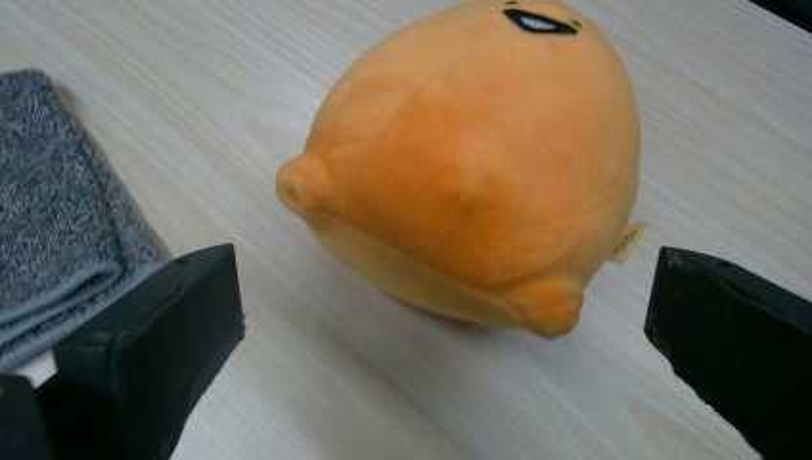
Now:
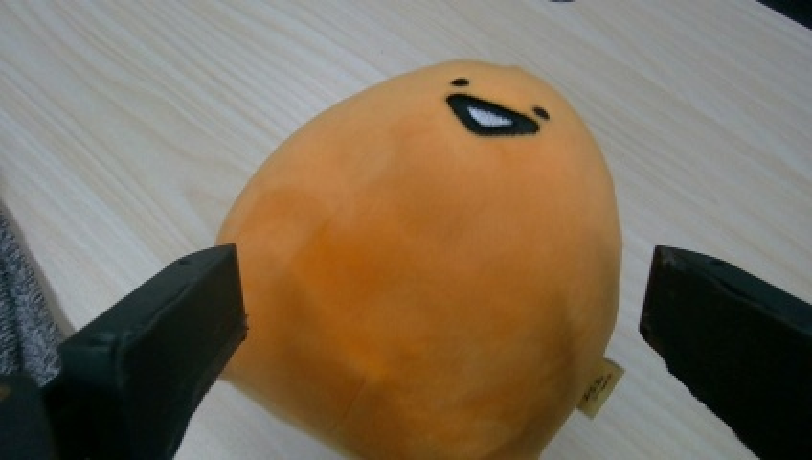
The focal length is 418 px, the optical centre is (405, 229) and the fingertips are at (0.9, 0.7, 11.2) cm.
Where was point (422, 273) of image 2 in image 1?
[498, 119]
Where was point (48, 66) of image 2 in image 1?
[120, 21]
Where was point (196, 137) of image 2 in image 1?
[255, 81]
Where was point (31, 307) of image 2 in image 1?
[123, 209]
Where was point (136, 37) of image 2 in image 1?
[197, 0]
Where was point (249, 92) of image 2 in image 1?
[301, 48]
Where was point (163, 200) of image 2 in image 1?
[229, 131]
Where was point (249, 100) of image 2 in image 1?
[301, 54]
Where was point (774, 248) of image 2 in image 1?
[756, 184]
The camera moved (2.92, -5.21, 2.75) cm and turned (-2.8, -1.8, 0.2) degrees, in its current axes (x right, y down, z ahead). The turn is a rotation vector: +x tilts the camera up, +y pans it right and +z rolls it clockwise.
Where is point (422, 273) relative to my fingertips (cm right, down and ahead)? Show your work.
In image 1: (498, 119)
Lens distortion: small
Without the rotation = (498, 119) rotated by (2.8, 1.8, -0.2) degrees = (513, 96)
Disparity in y = 96 - 273 = -177 px
Pixels from centre = 96 - 229 = -133 px
Depth = (focal length × move down - pixels from centre × move ahead) / disparity = (418 × (-5.21) - (-133) × 2.75) / (-177) = (-2177.78 - (-365.75)) / (-177) = -1812.03 / (-177) = 10.2 cm
Right of the camera = (x - centre x) × depth / focal length = (422 - 405) × 10.2 / 418 = 0.4 cm
Down from the camera = (y - centre y) × depth / focal length = (273 - 229) × 10.2 / 418 = 1.1 cm
Offset = (right, down, depth) - fingertips = (0.4, 1.1, 10.2) - (0.9, 0.7, 11.2) = (-0.5, 0.4, -1.0) cm
Would the fingertips close on that exact spot? yes
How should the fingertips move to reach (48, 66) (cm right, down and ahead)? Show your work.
In image 1: (120, 21)
Lens distortion: small
Without the rotation = (120, 21) rotated by (2.8, 1.8, -0.2) degrees = (131, 1)
Disparity in x = 131 - 48 = 83 px
Pixels from centre = 131 - 405 = -274 px
Depth = (focal length × move right - pixels from centre × move ahead) / disparity = (418 × 2.92 - (-274) × 2.75) / 83 = (1220.56 - (-753.5)) / 83 = 1974.06 / 83 = 23.8 cm
Right of the camera ≈ -20.5 cm
Down from the camera ≈ -9.4 cm
Offset = (right, down, depth) - fingertips = (-20.5, -9.4, 23.8) - (0.9, 0.7, 11.2) = (-21.4, -10.1, 12.6) cm
Would the fingertips close on that exact spot? no
